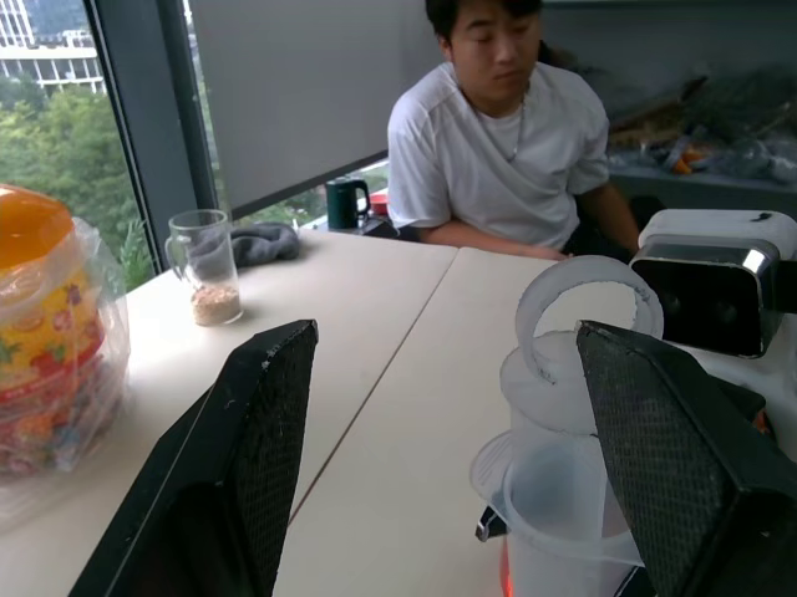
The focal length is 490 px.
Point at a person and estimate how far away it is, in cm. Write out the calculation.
Pixel: (506, 136)
Edge pixels: (391, 112), (607, 138)
Span in the image = √((607 - 391)² + (138 - 112)²) = 218 px
True span ≈ 45.0 cm
Depth = focal length × true span / span in the image = 490 × 45.0 / 218 = 101.1 cm
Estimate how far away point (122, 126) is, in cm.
115.8
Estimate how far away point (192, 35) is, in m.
1.022
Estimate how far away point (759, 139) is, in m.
1.329
